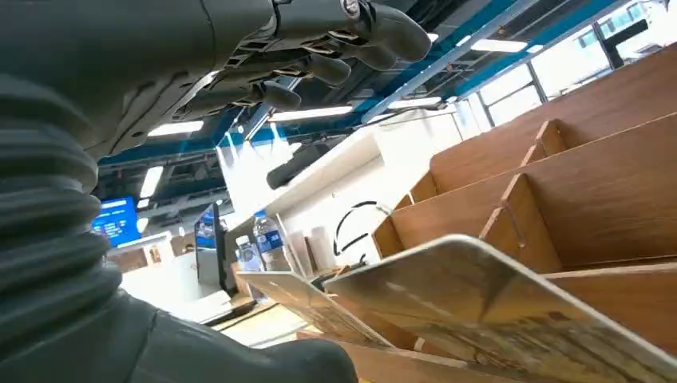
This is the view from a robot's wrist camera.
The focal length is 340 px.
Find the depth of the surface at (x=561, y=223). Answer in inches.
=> 6.0 in.
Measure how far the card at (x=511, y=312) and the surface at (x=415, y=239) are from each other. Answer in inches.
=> 7.0 in.
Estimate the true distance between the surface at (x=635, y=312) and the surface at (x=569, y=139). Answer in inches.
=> 5.1 in.
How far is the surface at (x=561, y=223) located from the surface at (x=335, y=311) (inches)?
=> 4.3 in.
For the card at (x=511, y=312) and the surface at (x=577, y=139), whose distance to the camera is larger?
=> The surface at (x=577, y=139).
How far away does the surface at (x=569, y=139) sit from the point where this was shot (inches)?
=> 7.2 in.
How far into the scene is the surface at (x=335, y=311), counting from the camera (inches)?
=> 4.7 in.
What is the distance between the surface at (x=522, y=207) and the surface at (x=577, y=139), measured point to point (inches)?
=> 2.5 in.
